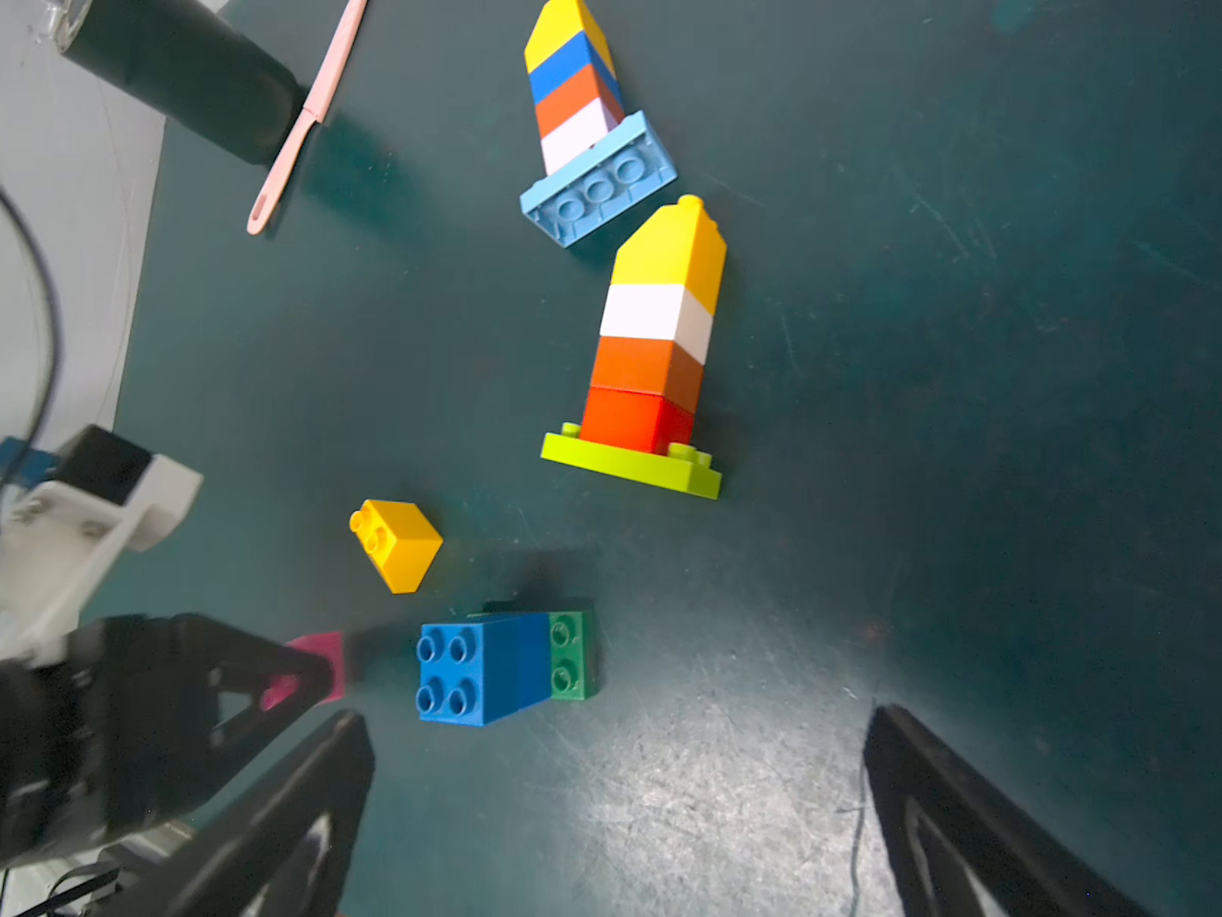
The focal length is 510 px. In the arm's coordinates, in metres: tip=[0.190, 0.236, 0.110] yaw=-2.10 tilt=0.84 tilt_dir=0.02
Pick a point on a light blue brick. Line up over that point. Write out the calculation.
Light blue brick: pixel (601, 181)
Where the gripper would land: (755, 666)
Offset right in the image ≈ -0.050 m
Offset up in the image ≈ 0.189 m
Image right, in the arm's axes = (cos(yaw), sin(yaw)) = (cos(-2.10), sin(-2.10)) = (-0.505, -0.863)
Image up, in the arm's axes = (-sin(yaw), cos(yaw)) = (0.863, -0.505)
Move = offset right × image right + offset up × image up = -0.050 × (-0.505, -0.863) + 0.189 × (0.863, -0.505) = (0.188, -0.052) m
Target = tip + move = (0.190, 0.236) + (0.188, -0.052) = (0.378, 0.184) m
Length of the move = √(0.188² + (-0.052)²) = 0.195 m
Lined up already (within 0.02 m)? 0.195 ≥ 0.02, so no
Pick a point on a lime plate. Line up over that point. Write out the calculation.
Lime plate: pixel (630, 464)
Where the gripper would land: (755, 666)
Offset right in the image ≈ -0.031 m
Offset up in the image ≈ 0.065 m
Image right, in the arm's axes = (cos(yaw), sin(yaw)) = (cos(-2.10), sin(-2.10)) = (-0.505, -0.863)
Image up, in the arm's axes = (-sin(yaw), cos(yaw)) = (0.863, -0.505)
Move = offset right × image right + offset up × image up = -0.031 × (-0.505, -0.863) + 0.065 × (0.863, -0.505) = (0.072, -0.006) m
Target = tip + move = (0.190, 0.236) + (0.072, -0.006) = (0.262, 0.230) m
Length of the move = √(0.072² + (-0.006)²) = 0.072 m
Lined up already (within 0.02 m)? 0.072 ≥ 0.02, so no
